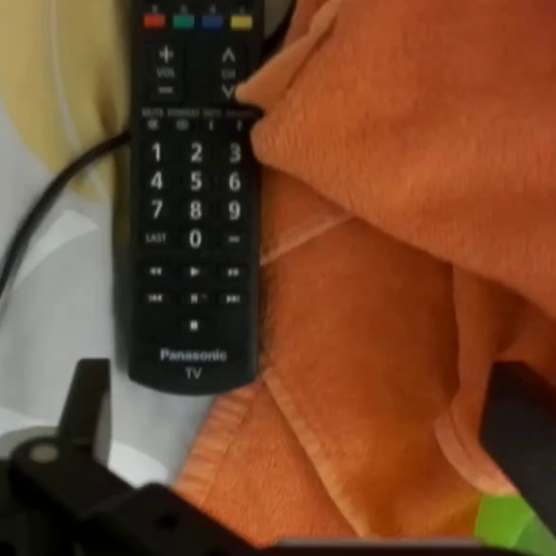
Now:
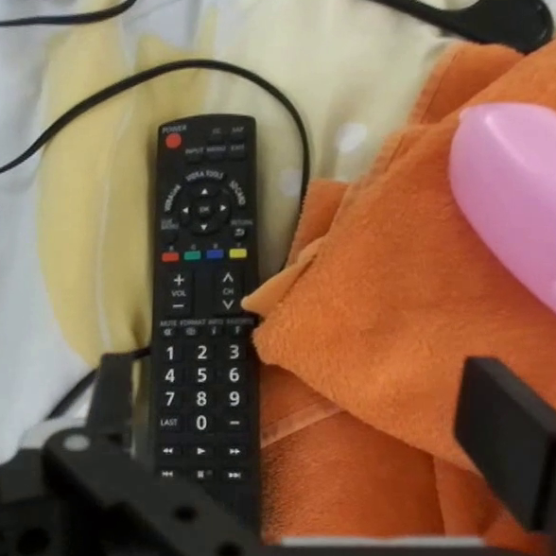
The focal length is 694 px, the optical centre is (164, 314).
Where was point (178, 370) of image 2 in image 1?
[166, 174]
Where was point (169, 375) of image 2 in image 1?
[156, 180]
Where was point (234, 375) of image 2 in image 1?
[234, 182]
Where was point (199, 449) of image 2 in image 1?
[193, 269]
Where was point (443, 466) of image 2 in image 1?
[465, 276]
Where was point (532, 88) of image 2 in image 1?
out of view
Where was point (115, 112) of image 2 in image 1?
out of view
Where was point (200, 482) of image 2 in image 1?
[193, 308]
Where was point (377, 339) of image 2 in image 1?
[413, 135]
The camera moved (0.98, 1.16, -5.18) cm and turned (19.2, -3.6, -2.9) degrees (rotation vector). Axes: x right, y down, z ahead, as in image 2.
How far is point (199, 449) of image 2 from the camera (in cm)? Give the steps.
In image 1: (193, 269)
Lens distortion: small
Without the rotation = (193, 269) rotated by (-19.2, 3.6, 2.9) degrees = (235, 509)
Parallax in y = 509 − 449 = 60 px
Pixels from centre = 509 − 314 = 195 px
Depth = (focal length × move down − pixels from centre × move ahead) ÷ parallax = (694 × 1.16 − 195 × (-5.18)) ÷ 60 = (805.04 − (-1010.1)) ÷ 60 = 1815.14 ÷ 60 = 30.3 cm
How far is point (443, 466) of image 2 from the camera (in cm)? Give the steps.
In image 1: (465, 276)
Lens distortion: small
Without the rotation = (465, 276) rotated by (-19.2, 3.6, 2.9) degrees = (529, 534)
Parallax in x = 529 − 443 = 86 px
Pixels from centre = 529 − 164 = 365 px
Depth = (focal length × move right − pixels from centre × move ahead) ÷ parallax = (694 × 0.98 − 365 × (-5.18)) ÷ 86 = (680.12 − (-1890.7)) ÷ 86 = 2570.82 ÷ 86 = 29.9 cm
